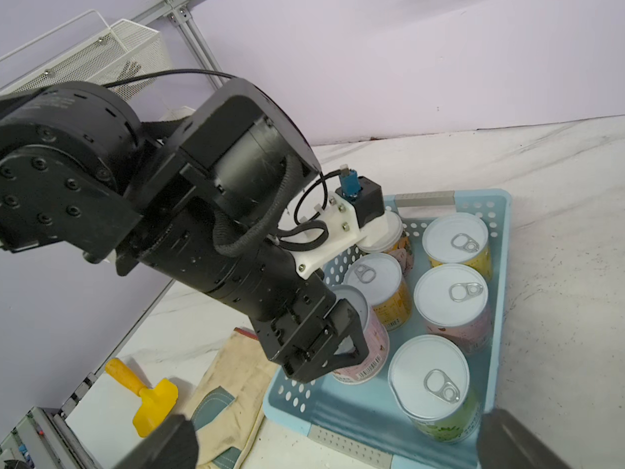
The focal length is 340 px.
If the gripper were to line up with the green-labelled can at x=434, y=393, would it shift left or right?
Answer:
right
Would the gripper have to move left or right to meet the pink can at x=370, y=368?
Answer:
right
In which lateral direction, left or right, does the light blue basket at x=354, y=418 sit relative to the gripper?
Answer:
right
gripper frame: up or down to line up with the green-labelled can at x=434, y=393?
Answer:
down
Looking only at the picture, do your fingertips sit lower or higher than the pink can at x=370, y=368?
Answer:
lower
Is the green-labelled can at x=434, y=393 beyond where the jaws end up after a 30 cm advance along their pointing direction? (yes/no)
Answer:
no
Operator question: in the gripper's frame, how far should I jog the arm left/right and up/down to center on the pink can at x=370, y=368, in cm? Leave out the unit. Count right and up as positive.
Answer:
3.5, -17.1
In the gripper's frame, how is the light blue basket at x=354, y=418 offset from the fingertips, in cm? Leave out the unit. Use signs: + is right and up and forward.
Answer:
2.1, -25.0, 19.1
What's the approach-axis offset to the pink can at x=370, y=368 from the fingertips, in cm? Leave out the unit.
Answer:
18.4
